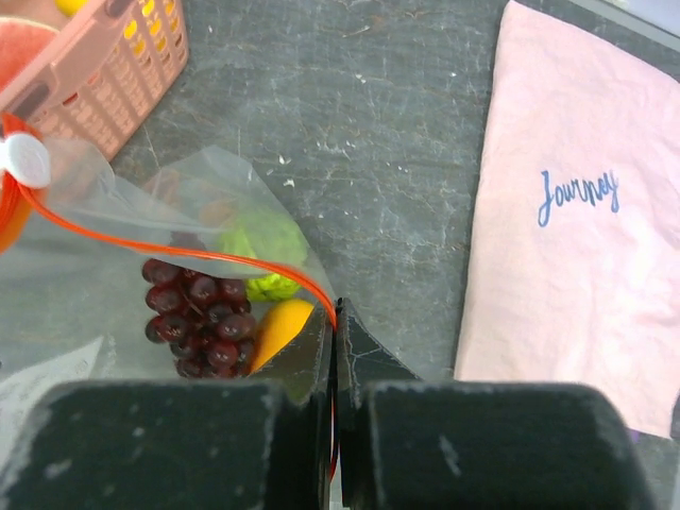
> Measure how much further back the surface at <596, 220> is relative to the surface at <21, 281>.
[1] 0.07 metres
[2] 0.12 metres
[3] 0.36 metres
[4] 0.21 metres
[1] 0.07 metres
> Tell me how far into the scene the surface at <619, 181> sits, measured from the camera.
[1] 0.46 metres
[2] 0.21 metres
[1] 0.46 metres
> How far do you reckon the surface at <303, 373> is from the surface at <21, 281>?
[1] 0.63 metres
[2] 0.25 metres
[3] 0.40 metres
[3] 0.40 metres
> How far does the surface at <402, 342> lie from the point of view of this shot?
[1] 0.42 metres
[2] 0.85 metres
[1] 0.42 metres
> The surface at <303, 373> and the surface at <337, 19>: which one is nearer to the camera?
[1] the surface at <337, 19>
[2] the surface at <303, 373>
[2] the surface at <303, 373>
